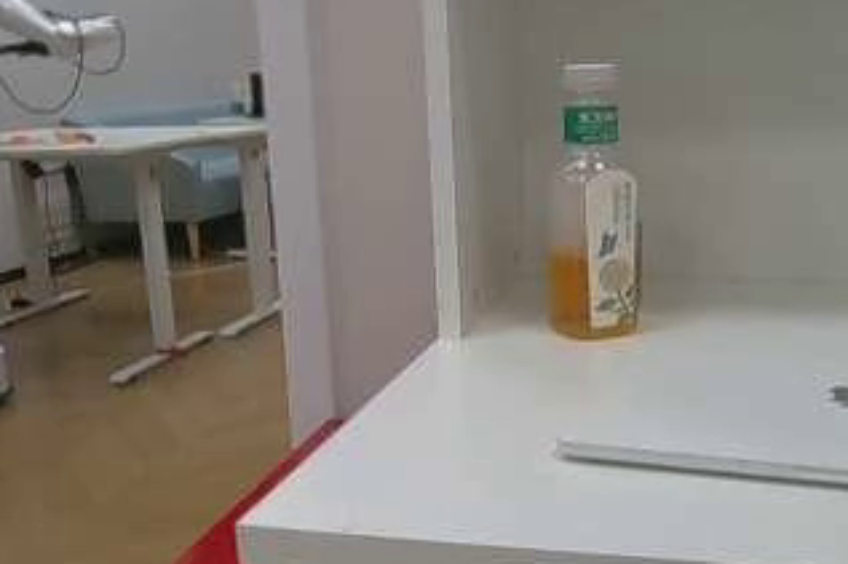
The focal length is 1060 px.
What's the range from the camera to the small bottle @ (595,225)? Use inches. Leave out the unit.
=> 28.4
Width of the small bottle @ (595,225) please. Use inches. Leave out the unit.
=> 2.2
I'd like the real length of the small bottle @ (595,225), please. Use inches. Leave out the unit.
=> 7.3
